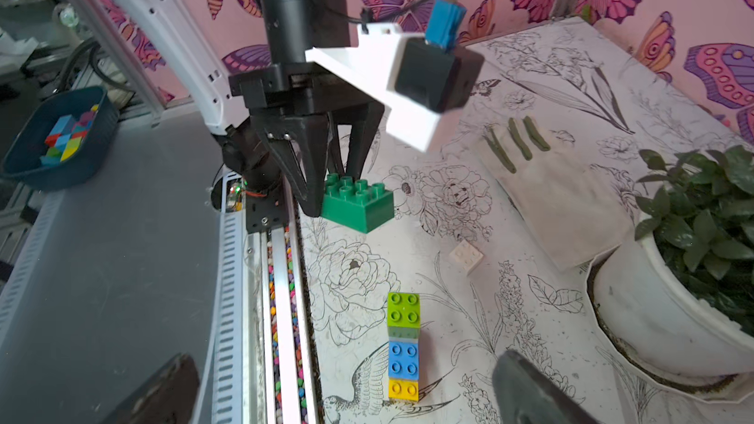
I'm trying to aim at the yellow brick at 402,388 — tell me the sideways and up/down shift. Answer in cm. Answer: 6.1 cm right, then 23.6 cm down.
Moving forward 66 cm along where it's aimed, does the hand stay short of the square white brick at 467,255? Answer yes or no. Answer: No.
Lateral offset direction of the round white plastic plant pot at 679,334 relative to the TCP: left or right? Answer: Right.
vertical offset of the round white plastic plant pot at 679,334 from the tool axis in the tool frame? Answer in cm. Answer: 14.6 cm down.
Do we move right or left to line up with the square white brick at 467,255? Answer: Right.
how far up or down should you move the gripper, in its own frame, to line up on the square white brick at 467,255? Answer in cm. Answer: 17.3 cm down.
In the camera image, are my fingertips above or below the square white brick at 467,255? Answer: Below.
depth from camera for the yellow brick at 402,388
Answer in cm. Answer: 33.4 cm.
